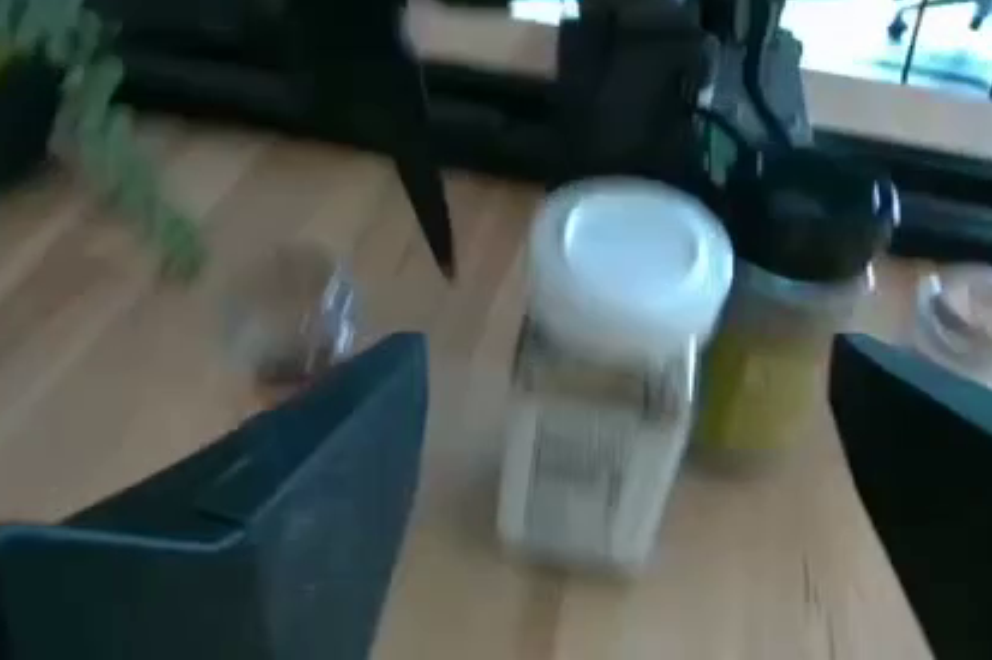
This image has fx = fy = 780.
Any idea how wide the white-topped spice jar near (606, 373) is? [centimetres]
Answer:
Approx. 4.1 centimetres
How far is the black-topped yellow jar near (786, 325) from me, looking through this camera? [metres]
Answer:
Approx. 0.209 metres
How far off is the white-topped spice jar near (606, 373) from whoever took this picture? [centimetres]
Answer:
Approx. 17.2 centimetres
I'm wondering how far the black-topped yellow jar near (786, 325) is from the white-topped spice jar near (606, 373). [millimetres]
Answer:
Approx. 63 millimetres
